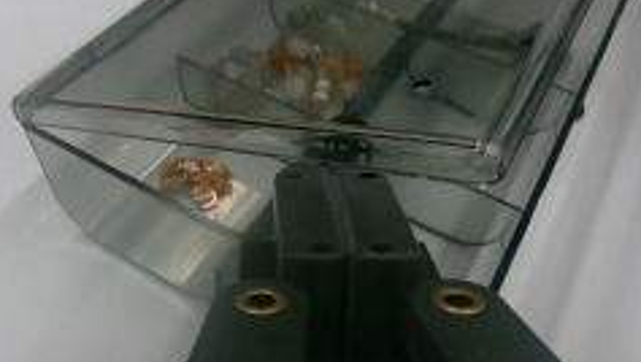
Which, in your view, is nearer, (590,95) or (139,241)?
(139,241)

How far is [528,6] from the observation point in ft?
0.82

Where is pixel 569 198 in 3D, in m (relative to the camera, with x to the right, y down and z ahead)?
(0.085, 0.006, 0.205)

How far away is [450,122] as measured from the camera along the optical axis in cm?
22.1

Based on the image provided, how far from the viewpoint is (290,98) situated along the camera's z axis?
220mm

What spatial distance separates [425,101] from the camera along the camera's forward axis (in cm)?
22.6

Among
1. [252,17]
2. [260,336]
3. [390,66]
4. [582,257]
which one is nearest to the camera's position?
[260,336]

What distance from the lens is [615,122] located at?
23.3cm

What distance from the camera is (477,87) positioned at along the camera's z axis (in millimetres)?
219

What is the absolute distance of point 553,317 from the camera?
0.17 metres

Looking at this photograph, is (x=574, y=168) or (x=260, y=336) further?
(x=574, y=168)

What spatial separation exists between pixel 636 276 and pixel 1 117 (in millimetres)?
225

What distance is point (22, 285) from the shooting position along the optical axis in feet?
0.55

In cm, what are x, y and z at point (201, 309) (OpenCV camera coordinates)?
(-3.5, 3.7, 16.7)

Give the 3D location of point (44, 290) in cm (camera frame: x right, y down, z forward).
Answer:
(-8.1, 3.2, 16.7)

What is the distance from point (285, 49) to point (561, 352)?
0.14 m

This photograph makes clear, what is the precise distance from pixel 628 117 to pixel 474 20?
0.243 ft

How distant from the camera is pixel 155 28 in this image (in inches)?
7.17

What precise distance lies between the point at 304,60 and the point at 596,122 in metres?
0.11

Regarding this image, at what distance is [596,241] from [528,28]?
0.10 m

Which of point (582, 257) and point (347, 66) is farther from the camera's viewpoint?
point (347, 66)

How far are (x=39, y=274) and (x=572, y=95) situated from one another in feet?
0.54

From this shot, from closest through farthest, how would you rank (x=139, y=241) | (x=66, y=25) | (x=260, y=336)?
1. (x=260, y=336)
2. (x=139, y=241)
3. (x=66, y=25)
